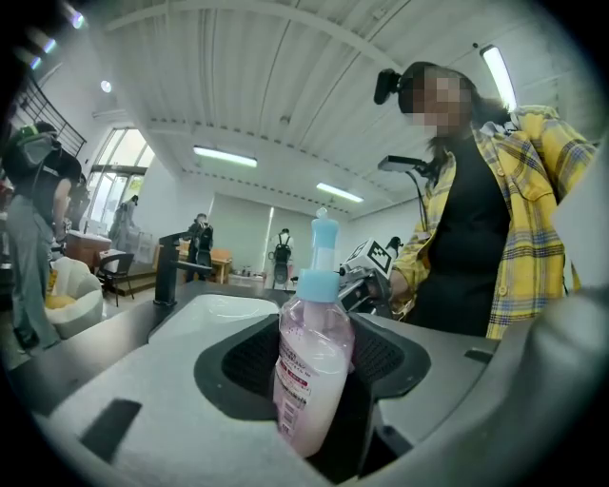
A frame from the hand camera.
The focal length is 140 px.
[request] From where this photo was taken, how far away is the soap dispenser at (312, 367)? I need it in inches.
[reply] ~2.8 inches
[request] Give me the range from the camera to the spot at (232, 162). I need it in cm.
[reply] ~283.5 centimeters
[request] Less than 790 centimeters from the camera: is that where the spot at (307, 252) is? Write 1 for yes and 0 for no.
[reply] 1
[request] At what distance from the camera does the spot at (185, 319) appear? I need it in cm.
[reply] ~27.0 centimeters
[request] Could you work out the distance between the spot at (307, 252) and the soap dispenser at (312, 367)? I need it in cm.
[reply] ~459.6 centimeters
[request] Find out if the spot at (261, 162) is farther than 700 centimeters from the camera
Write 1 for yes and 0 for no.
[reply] 0
